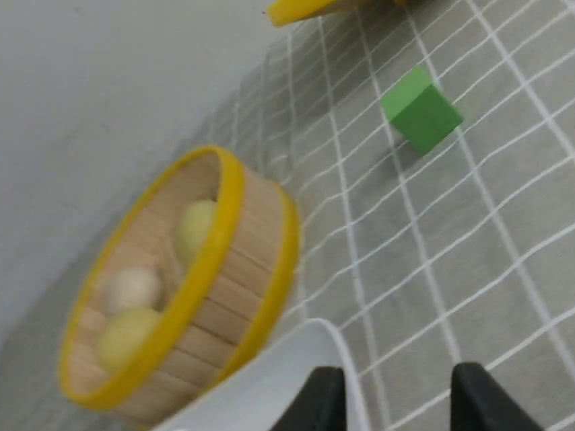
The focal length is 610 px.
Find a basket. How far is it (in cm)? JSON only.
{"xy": [225, 304], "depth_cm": 40.3}
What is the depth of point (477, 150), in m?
0.360
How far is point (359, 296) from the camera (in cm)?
36.7
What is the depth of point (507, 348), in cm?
27.0
